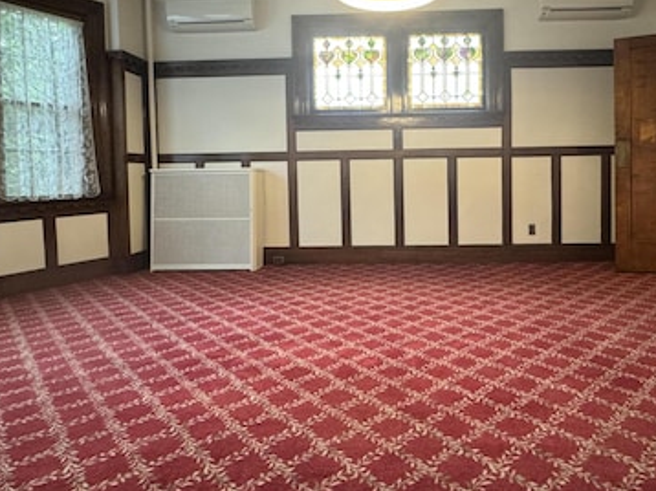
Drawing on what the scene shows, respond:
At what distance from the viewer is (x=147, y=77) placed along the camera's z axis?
559 cm

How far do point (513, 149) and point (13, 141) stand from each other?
468 centimetres

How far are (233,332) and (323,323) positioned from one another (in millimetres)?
574

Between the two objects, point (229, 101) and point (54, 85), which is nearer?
point (54, 85)

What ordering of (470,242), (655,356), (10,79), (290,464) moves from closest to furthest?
1. (290,464)
2. (655,356)
3. (10,79)
4. (470,242)

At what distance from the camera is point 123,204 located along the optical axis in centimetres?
536

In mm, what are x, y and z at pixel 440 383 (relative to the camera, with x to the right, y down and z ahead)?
(544, 634, 2393)

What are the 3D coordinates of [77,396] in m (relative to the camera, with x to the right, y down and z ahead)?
(-1.11, 0.66, 2.54)

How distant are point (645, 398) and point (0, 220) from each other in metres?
4.78

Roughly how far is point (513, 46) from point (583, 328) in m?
3.32

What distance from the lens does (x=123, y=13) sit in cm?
518

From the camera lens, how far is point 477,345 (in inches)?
113

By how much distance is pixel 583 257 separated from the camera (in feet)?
16.9

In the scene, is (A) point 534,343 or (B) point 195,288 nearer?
(A) point 534,343

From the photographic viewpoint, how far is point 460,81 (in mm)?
5211

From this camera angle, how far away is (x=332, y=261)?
222 inches

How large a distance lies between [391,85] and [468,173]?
128cm

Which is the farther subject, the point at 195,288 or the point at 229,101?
the point at 229,101

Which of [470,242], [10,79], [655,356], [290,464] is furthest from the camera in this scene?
[470,242]

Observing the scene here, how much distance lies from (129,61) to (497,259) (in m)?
4.40

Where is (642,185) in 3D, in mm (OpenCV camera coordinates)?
(2977, -566, 4384)

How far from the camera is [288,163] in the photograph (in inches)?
220

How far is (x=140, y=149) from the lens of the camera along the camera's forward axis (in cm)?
558
